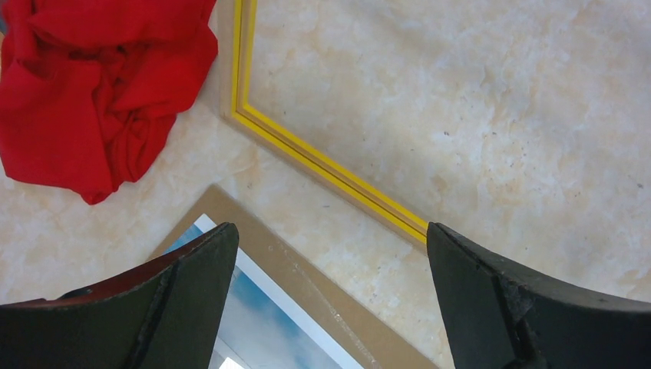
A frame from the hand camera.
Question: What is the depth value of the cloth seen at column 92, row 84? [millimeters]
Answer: approximately 288 mm

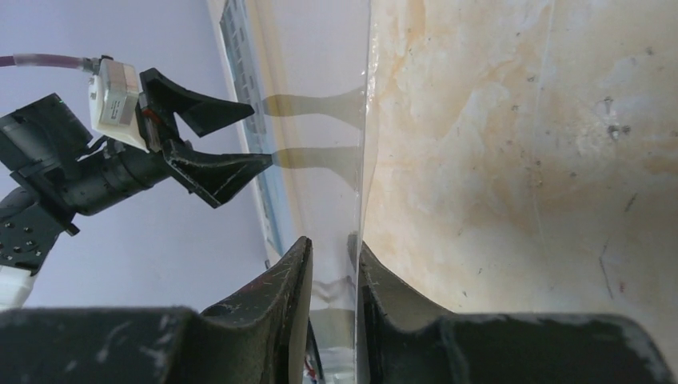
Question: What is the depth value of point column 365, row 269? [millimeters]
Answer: approximately 105 mm

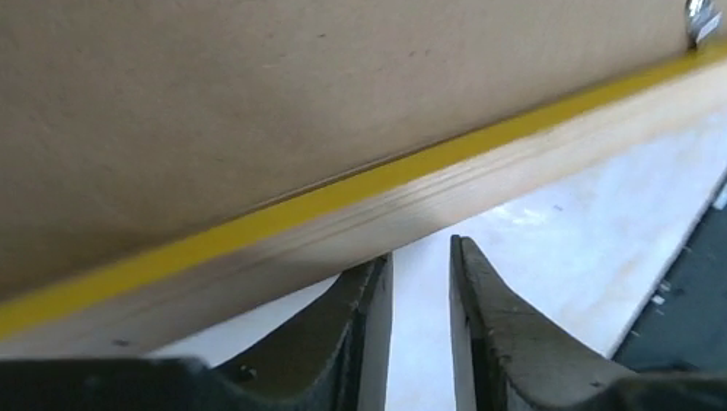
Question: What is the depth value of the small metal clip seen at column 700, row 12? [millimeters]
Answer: approximately 160 mm

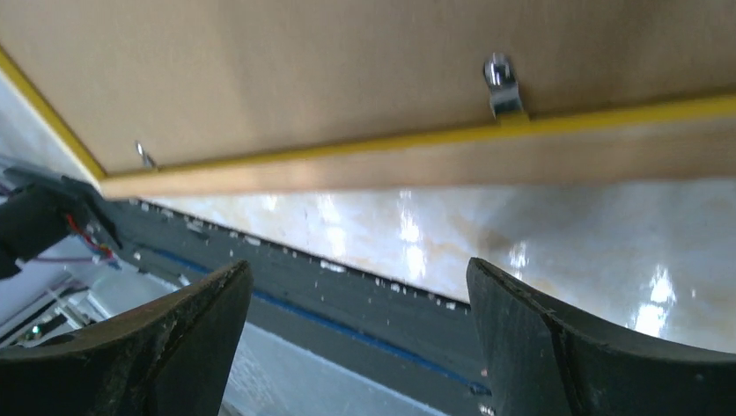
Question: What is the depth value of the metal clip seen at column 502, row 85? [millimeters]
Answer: approximately 100 mm

